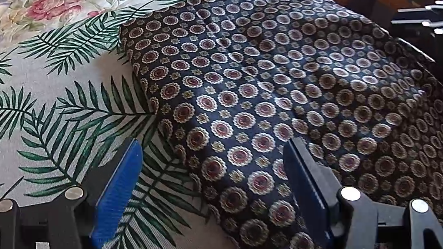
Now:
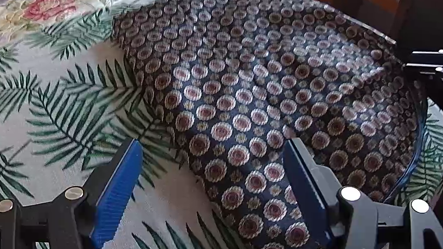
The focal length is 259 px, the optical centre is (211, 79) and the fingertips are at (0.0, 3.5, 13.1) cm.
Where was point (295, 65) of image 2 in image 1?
[336, 89]
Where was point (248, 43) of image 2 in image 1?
[281, 60]
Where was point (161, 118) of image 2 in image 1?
[181, 157]
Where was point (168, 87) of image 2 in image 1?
[191, 121]
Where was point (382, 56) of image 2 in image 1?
[422, 77]
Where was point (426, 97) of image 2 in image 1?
out of view
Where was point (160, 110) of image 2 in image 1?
[181, 149]
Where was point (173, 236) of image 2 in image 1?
out of view
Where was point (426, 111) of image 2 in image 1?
out of view
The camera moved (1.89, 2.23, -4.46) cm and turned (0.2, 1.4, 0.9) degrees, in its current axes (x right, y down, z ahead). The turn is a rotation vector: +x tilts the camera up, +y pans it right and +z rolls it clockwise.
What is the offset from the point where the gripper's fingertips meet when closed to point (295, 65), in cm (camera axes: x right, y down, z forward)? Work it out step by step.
In image 1: (336, 89)
Lens distortion: too large to triangulate
Depth by eye ≈ 25.4 cm
Right of the camera ≈ 8.5 cm
Down from the camera ≈ -1.5 cm
From the fingertips = (right, down, depth) - fingertips = (8.5, -1.5, 25.4) - (0.0, 3.5, 13.1) = (8.5, -5.0, 12.3) cm
Is that point where the fingertips would close? no
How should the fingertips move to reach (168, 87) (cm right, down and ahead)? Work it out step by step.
In image 1: (191, 121)
Lens distortion: small
Corrected for the turn = (191, 121) rotated by (-0.2, -1.4, -0.9) degrees = (185, 122)
Shift in y = 122 - 87 = 35 px
Pixels from centre = 122 - 79 = 43 px
Depth = (focal length × move down - pixels from centre × move ahead) / shift = (259 × 2.23 - 43 × (-4.46)) / 35 = (577.57 - (-191.78)) / 35 = 769.35 / 35 = 22.0 cm
Right of the camera = (x - centre x) × depth / focal length = (168 - 211) × 22.0 / 259 = -3.7 cm
Down from the camera = (y - centre y) × depth / focal length = (87 - 79) × 22.0 / 259 = 0.7 cm
From the fingertips = (right, down, depth) - fingertips = (-3.7, 0.7, 22.0) - (0.0, 3.5, 13.1) = (-3.7, -2.8, 8.9) cm
Is that point where the fingertips would close? no
